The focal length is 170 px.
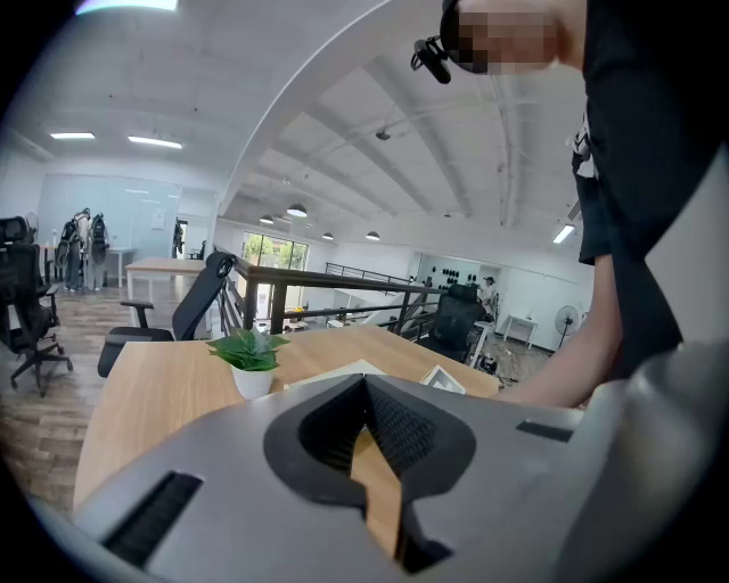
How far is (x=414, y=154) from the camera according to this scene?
2943 millimetres

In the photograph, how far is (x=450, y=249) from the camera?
198.36 inches

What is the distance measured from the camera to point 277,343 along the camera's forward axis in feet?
1.212

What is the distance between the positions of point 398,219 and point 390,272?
205.5 centimetres

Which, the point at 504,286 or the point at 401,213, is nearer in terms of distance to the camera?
the point at 504,286

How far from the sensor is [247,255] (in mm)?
5084

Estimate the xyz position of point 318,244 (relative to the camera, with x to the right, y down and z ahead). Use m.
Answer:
(-1.701, -1.801, 6.193)

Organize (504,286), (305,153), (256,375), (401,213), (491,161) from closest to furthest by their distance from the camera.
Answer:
(256,375) < (491,161) < (305,153) < (504,286) < (401,213)

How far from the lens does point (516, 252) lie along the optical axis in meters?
4.007

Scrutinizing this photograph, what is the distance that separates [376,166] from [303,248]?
3.887 meters

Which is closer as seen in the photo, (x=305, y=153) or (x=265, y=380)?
(x=265, y=380)

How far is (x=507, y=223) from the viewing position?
3.942 metres

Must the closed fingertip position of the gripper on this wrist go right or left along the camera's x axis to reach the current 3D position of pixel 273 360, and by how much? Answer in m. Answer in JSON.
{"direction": "left", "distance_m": 0.203}

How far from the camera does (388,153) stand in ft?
10.174

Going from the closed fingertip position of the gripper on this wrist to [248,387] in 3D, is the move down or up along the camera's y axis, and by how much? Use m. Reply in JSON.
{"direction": "down", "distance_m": 0.163}

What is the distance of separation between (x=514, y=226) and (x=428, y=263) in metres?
2.980

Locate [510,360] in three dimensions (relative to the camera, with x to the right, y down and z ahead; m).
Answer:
(2.885, 1.340, 2.654)

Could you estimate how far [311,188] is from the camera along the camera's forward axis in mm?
4734

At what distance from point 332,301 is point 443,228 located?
462.7 cm

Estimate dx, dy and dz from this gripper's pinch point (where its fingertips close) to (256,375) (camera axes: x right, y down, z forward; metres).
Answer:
(-0.236, 0.124, 0.203)

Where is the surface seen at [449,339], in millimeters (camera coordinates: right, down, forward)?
(996, 556, 1857)

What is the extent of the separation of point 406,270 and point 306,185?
4.105 meters

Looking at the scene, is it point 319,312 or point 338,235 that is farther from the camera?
point 338,235

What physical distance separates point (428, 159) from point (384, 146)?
973mm

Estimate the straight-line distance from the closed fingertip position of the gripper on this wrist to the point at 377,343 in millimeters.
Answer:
761

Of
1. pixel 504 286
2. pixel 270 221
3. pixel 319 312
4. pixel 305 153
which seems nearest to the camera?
pixel 319 312

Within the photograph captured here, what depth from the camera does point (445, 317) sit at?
196.0 cm
